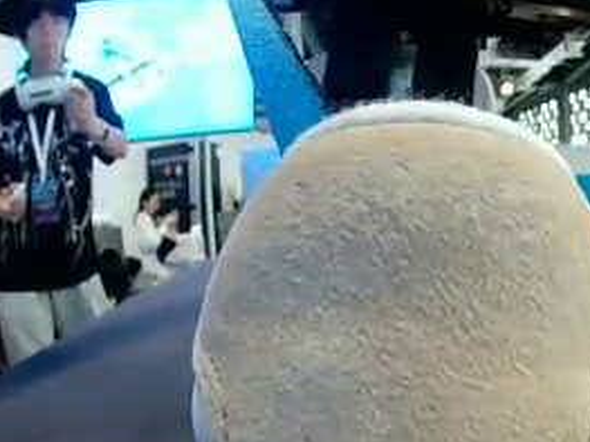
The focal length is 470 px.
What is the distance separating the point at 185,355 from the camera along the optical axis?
0.367 meters

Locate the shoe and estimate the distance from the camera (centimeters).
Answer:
(413,391), 5.4 centimeters

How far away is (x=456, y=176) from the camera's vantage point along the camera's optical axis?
0.061 m

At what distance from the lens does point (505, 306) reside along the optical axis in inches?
2.16

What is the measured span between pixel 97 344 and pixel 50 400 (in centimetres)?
13.6

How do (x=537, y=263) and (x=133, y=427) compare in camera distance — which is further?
(x=133, y=427)

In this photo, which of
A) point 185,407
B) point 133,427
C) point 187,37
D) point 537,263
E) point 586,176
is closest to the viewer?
point 537,263

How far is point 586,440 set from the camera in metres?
0.049

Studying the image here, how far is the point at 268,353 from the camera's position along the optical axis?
6.2 cm

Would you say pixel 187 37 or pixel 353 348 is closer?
pixel 353 348

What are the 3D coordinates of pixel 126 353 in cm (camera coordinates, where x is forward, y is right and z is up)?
(38.7, -15.2, -10.5)

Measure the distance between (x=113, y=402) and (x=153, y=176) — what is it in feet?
15.711

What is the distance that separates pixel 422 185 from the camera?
6.1cm

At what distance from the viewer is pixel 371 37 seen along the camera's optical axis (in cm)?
15.2

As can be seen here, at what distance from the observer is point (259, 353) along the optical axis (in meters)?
0.063

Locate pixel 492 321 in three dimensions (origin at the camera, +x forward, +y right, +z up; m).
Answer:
(0.055, 0.025, -0.012)

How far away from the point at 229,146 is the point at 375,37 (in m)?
4.328
